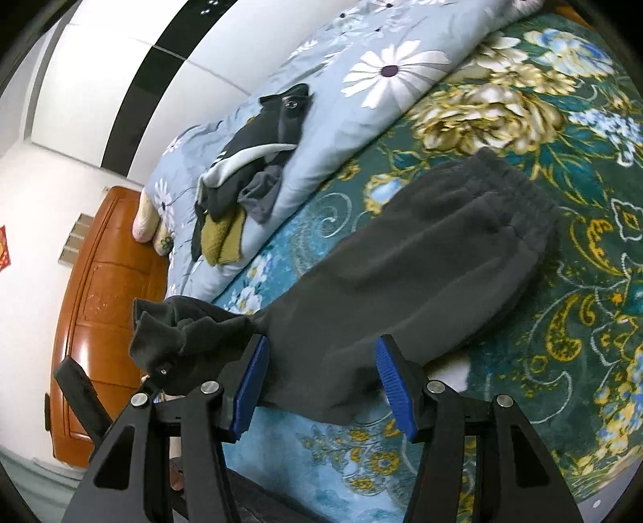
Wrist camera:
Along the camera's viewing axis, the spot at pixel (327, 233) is 402 mm out.
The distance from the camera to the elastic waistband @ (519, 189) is 134 mm.
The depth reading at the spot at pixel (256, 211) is 474 mm.
